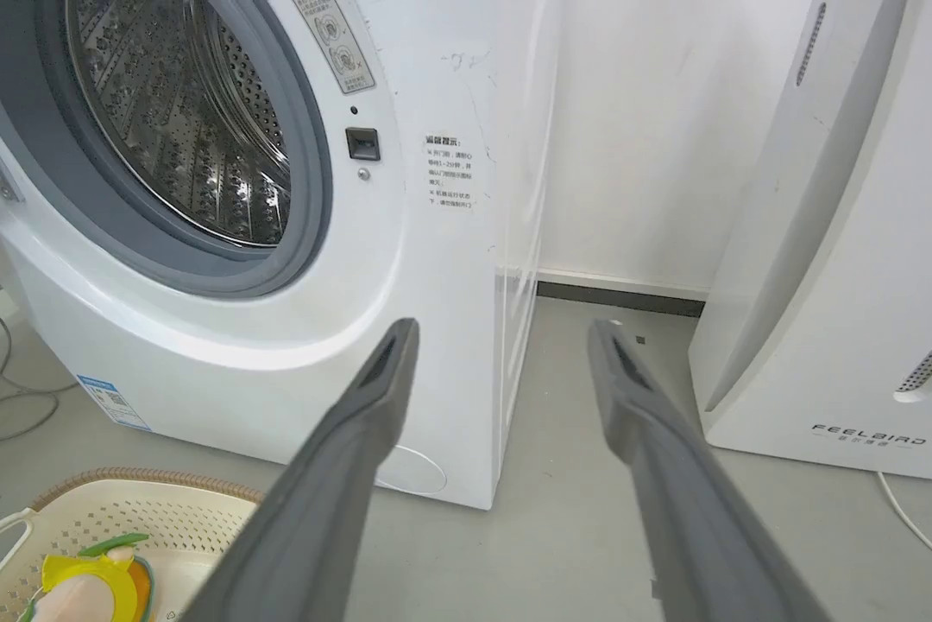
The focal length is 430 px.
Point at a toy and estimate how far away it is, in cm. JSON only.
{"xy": [88, 587], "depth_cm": 36.5}
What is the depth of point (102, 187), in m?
0.44
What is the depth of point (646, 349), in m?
0.84
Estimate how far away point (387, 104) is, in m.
0.28
